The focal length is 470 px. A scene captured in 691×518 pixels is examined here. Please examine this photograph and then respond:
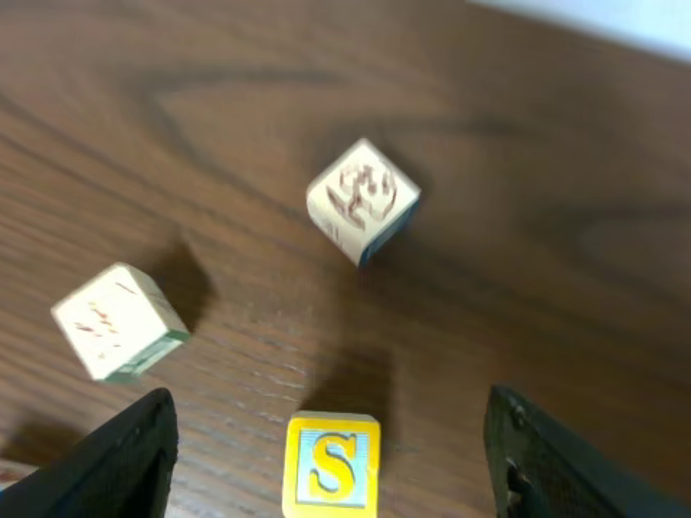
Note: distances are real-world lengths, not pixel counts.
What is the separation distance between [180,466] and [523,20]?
0.250 m

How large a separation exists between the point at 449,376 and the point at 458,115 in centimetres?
11.5

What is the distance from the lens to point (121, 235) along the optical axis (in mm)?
193

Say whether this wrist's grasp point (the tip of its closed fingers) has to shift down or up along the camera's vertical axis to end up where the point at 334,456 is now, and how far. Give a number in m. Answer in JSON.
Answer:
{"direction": "down", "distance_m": 0.027}

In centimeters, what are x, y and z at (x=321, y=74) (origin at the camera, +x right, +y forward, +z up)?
(-1.1, 21.6, 8.6)

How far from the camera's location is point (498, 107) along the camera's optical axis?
216mm

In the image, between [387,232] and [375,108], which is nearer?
[387,232]

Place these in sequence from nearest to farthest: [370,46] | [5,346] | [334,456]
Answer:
[334,456]
[5,346]
[370,46]

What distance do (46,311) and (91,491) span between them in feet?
0.502

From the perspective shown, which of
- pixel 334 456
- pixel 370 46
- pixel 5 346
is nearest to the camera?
pixel 334 456

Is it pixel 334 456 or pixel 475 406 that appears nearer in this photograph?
pixel 334 456

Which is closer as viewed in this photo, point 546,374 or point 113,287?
point 113,287

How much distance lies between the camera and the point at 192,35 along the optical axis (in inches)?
8.58

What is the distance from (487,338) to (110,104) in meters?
0.195

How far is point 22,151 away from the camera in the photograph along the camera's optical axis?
0.657 feet

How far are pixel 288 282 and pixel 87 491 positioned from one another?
0.135 metres

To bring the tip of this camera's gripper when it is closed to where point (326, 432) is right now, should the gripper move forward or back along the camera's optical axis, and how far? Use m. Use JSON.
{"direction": "forward", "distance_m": 0.053}

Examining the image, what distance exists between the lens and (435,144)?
210 millimetres

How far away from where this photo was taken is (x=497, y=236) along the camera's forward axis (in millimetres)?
202

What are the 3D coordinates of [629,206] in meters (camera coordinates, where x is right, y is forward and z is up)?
(0.123, 0.207, 0.023)

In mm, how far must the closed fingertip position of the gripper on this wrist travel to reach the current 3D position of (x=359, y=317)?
97

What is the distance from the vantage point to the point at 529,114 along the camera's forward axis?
0.216 metres

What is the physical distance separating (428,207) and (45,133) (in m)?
0.175

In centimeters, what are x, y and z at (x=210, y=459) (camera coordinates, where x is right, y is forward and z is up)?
(-5.1, 17.5, -7.6)

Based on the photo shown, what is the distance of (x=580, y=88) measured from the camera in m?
0.220

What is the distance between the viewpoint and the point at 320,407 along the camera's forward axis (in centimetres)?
18.1

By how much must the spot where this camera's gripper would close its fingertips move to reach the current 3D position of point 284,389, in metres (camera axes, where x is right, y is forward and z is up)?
(-0.019, 0.087, -0.016)
